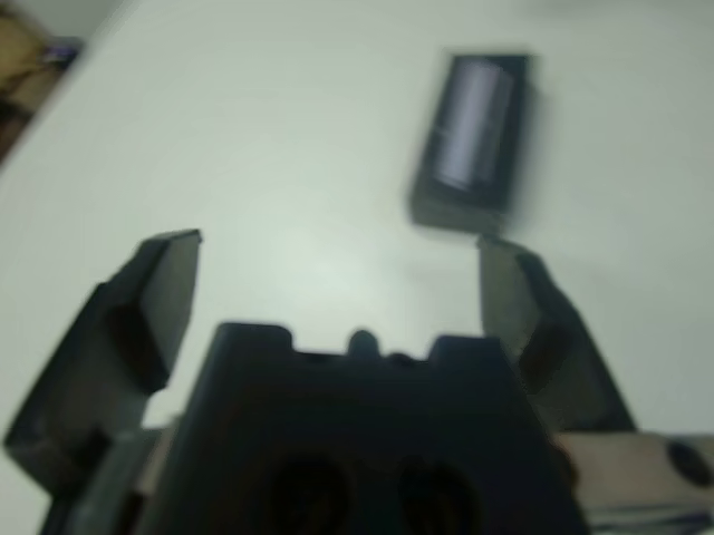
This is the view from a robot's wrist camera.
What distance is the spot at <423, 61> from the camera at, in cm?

24.0 centimetres

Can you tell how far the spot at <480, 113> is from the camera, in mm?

186 millimetres

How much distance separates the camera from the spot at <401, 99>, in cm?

23.3 centimetres

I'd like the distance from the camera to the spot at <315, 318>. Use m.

0.189 metres

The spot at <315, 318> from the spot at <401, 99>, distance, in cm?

16.5 centimetres

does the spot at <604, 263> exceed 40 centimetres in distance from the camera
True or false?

false

